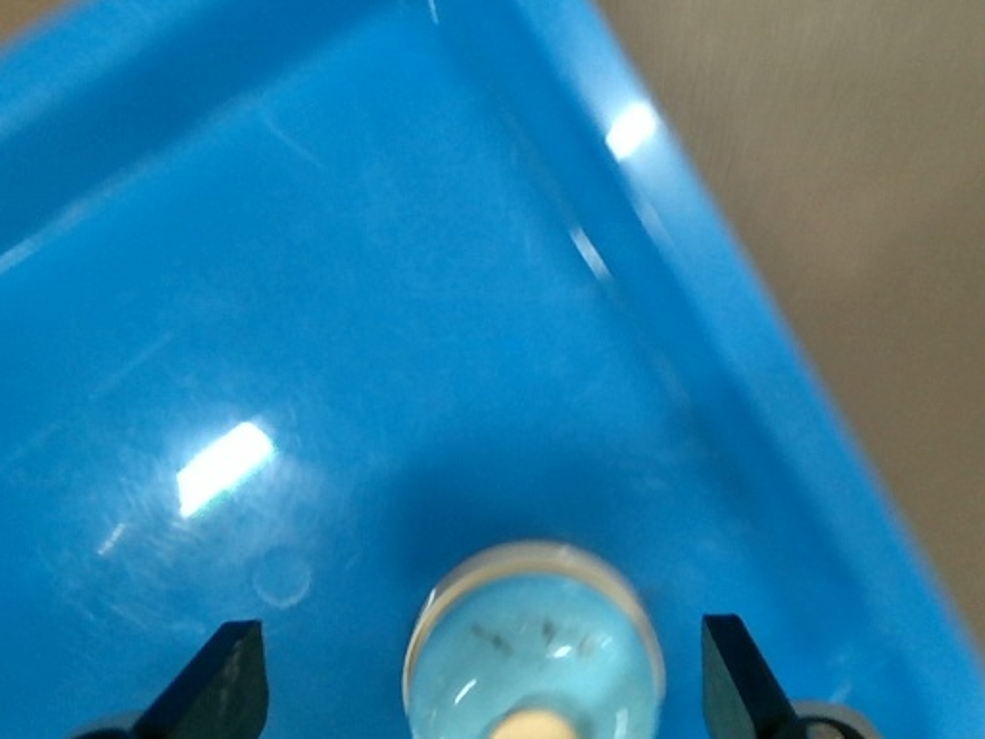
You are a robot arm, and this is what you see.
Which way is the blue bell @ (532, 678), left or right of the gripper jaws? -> Right
